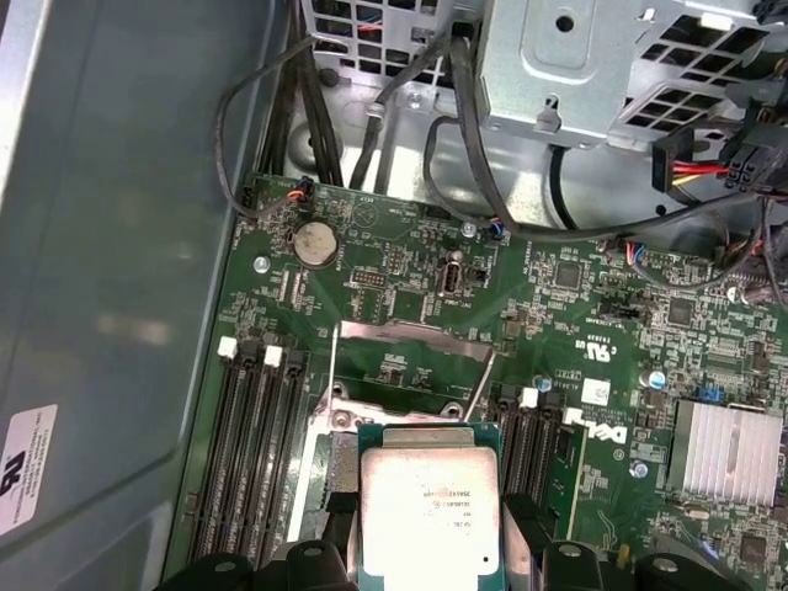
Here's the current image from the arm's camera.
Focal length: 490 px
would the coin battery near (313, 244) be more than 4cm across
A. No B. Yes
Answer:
A. No
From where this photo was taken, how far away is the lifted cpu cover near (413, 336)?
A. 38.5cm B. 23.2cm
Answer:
B. 23.2cm
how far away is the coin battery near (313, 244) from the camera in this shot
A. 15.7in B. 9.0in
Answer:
B. 9.0in
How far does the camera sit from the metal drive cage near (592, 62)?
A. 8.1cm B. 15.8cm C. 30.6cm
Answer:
B. 15.8cm
